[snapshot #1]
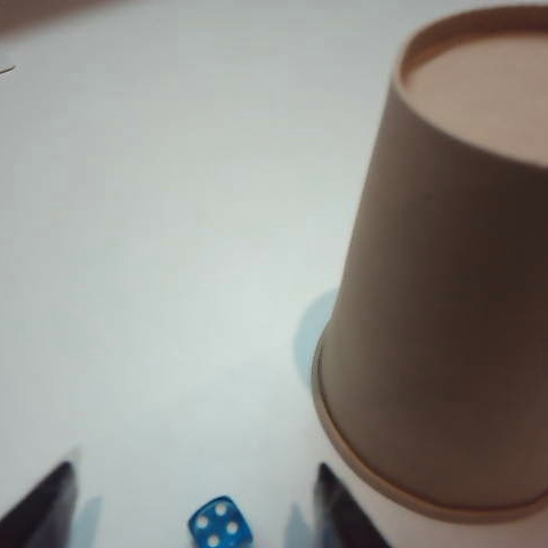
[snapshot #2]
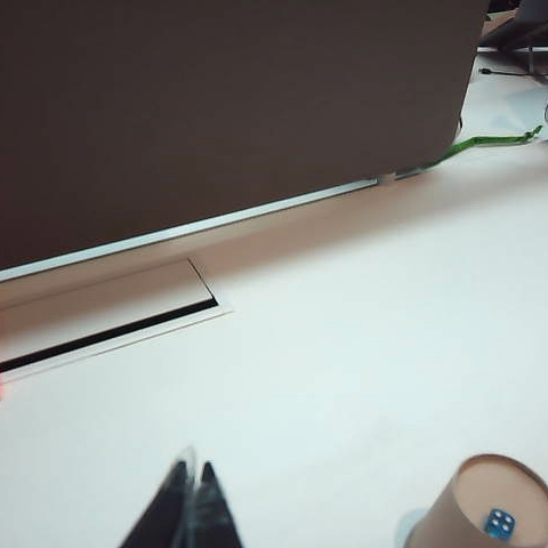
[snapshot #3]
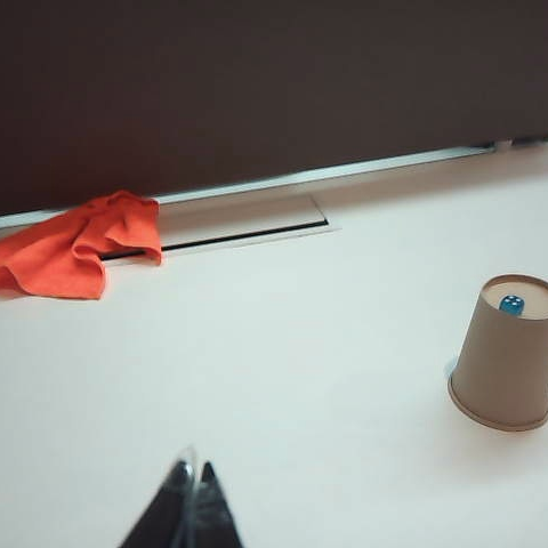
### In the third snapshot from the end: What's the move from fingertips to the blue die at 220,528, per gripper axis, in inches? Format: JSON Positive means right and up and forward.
{"right_in": 0.2, "up_in": -1.0, "forward_in": 0.3}

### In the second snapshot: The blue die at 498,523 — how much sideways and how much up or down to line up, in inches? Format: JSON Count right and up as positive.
{"right_in": 5.4, "up_in": -6.2}

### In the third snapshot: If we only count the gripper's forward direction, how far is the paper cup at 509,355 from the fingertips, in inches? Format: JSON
{"estimate_in": 8.5}

